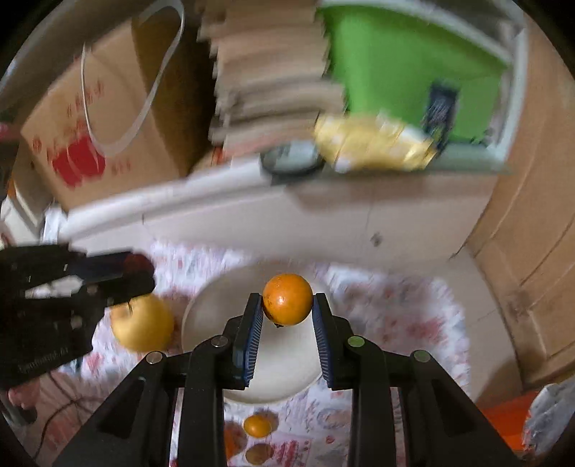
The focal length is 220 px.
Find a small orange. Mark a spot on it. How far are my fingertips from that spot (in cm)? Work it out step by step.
Where the fingertips would meet: pixel (289, 303), depth ≈ 12.9 cm
Small orange: pixel (288, 295), depth ≈ 11.0 cm
Forward = object depth - fingertip depth = 11.0 - 12.9 = -1.9 cm
Right of the fingertips ≈ -0.1 cm
Down from the fingertips ≈ -0.9 cm
Straight-line distance = √(forward² + right² + down²) = √((-1.9)² + (-0.1)² + (-0.9)²) = 2.1 cm
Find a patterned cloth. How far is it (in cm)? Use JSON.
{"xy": [404, 313], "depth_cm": 25.5}
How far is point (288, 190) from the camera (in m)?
0.350
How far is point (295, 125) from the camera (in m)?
0.321
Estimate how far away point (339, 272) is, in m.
0.307
